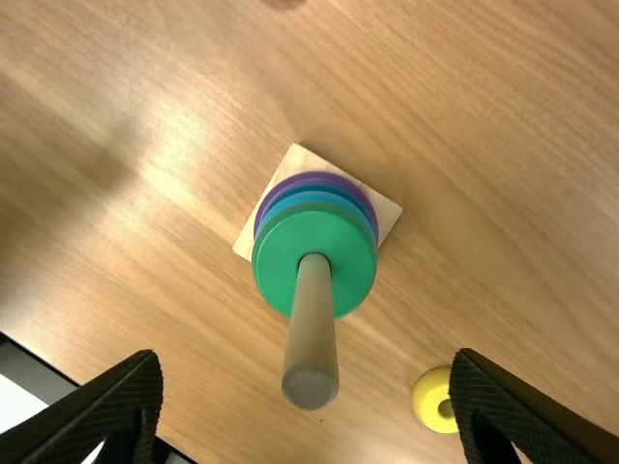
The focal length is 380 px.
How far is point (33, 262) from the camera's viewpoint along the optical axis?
281mm

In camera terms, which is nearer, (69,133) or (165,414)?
(69,133)

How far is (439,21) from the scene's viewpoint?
0.24 meters

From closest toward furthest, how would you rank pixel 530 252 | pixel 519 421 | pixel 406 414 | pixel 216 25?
pixel 519 421 < pixel 216 25 < pixel 530 252 < pixel 406 414

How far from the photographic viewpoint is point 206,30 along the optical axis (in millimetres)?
241

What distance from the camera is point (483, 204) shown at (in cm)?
26.2

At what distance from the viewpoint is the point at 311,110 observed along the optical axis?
0.25 meters

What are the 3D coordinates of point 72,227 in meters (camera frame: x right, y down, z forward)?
(-0.170, -0.004, 0.274)

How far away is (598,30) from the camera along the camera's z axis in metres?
0.23

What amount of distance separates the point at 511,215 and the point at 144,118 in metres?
0.26

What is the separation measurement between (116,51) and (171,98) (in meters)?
0.05

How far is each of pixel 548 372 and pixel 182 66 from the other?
1.155 ft

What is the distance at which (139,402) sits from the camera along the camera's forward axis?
0.276 ft

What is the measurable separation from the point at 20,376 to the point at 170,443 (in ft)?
0.47

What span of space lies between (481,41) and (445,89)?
36 millimetres

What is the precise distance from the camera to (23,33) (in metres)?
0.24

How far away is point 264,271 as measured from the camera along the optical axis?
0.17 metres

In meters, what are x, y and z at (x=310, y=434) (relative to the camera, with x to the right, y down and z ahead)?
(0.006, 0.166, 0.309)

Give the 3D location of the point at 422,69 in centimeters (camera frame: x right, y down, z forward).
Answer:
(7.7, -10.7, 24.3)

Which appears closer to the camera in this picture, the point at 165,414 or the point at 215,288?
the point at 215,288

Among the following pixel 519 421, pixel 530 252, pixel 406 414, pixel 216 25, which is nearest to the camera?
pixel 519 421

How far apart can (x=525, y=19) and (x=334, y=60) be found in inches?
4.83
